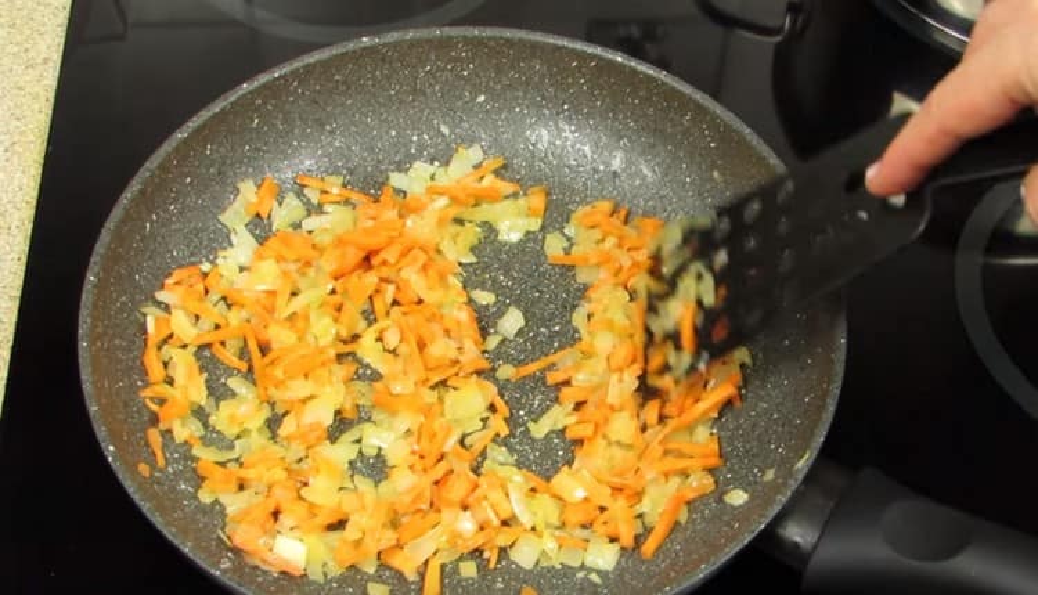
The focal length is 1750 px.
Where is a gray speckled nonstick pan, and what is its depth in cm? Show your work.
Location: (539, 140)
Edge pixels: (112, 212), (838, 306)
Apparent span = sqrt((838 - 112)^2 + (306 - 212)^2) = 732 px
True span: about 27.0 cm
Depth = focal length * true span / apparent span = 1750 * 27.0 / 732 = 64.5 cm
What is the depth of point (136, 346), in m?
0.603
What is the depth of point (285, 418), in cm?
59.4
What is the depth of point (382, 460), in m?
0.590
